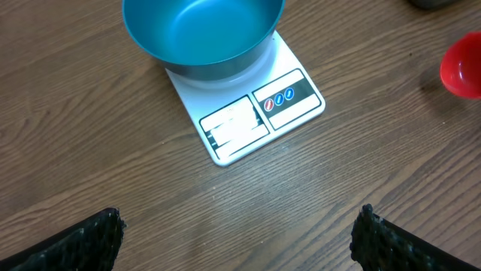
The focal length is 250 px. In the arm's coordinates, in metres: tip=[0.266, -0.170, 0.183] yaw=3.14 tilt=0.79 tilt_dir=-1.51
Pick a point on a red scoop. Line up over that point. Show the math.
Red scoop: at (462, 64)
Spot straight below the gripper: (250, 221)
Offset right in the image ≈ 0.228 m
Offset up in the image ≈ 0.158 m
Image right, in the arm's axes = (cos(yaw), sin(yaw)) = (cos(3.14), sin(3.14)) = (-1.000, 0.002)
Image up, in the arm's axes = (-sin(yaw), cos(yaw)) = (-0.002, -1.000)
Move = offset right × image right + offset up × image up = 0.228 × (-1.000, 0.002) + 0.158 × (-0.002, -1.000) = (-0.228, -0.158) m
New position = tip + move = (0.266, -0.170) + (-0.228, -0.158) = (0.038, -0.328) m
Length of the move = √((-0.228)² + (-0.158)²) = 0.277 m
Lined up before the move (within 0.02 m)? 0.277 ≥ 0.02, so no
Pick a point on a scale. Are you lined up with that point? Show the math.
Scale: at (258, 117)
Spot straight below the gripper: (250, 221)
Offset right in the image ≈ 0.011 m
Offset up in the image ≈ 0.118 m
Image right, in the arm's axes = (cos(yaw), sin(yaw)) = (cos(3.14), sin(3.14)) = (-1.000, 0.002)
Image up, in the arm's axes = (-sin(yaw), cos(yaw)) = (-0.002, -1.000)
Move = offset right × image right + offset up × image up = 0.011 × (-1.000, 0.002) + 0.118 × (-0.002, -1.000) = (-0.011, -0.118) m
New position = tip + move = (0.266, -0.170) + (-0.011, -0.118) = (0.255, -0.288) m
Length of the move = √((-0.011)² + (-0.118)²) = 0.119 m
Lined up (within 0.02 m)? 0.119 ≥ 0.02, so no
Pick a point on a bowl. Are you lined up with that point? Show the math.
Bowl: at (201, 30)
Spot straight below the gripper: (250, 221)
Offset right in the image ≈ -0.060 m
Offset up in the image ≈ 0.227 m
Image right, in the arm's axes = (cos(yaw), sin(yaw)) = (cos(3.14), sin(3.14)) = (-1.000, 0.002)
Image up, in the arm's axes = (-sin(yaw), cos(yaw)) = (-0.002, -1.000)
Move = offset right × image right + offset up × image up = -0.060 × (-1.000, 0.002) + 0.227 × (-0.002, -1.000) = (0.060, -0.227) m
New position = tip + move = (0.266, -0.170) + (0.060, -0.227) = (0.326, -0.397) m
Length of the move = √(0.060² + (-0.227)²) = 0.235 m
Lined up (within 0.02 m)? 0.235 ≥ 0.02, so no
